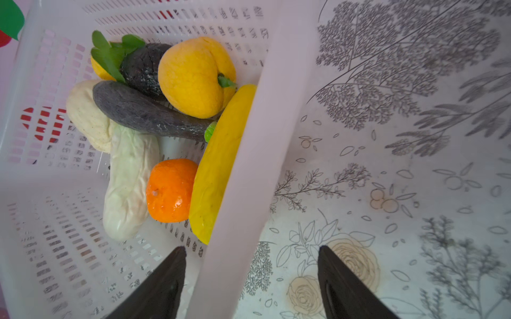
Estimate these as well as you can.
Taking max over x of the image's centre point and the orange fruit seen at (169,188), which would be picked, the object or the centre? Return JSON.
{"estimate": "the centre"}

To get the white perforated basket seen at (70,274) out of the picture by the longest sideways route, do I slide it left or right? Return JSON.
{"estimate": "right"}

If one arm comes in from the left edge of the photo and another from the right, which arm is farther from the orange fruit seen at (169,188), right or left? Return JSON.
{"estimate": "right"}

